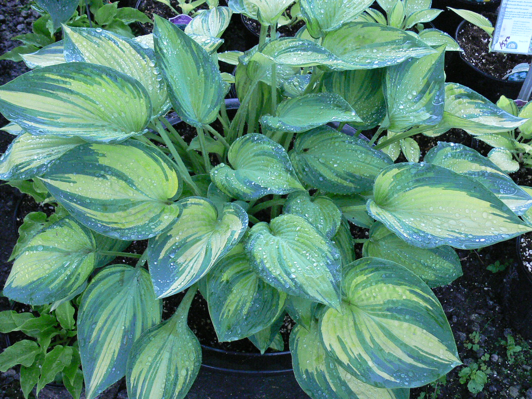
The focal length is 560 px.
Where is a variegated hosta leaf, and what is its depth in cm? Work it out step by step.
Position in the image: (389, 328)
Edges: (342, 281), (439, 376)
Size in pixels = √((439 - 342)² + (376 - 281)²) = 136 px
Physical size ≈ 16.0 cm
Depth = focal length · physical size / size in pixels = 560 · 16.0 / 136 = 65.9 cm
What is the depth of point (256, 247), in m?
0.647
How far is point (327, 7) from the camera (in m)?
0.728
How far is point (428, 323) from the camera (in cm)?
65.0
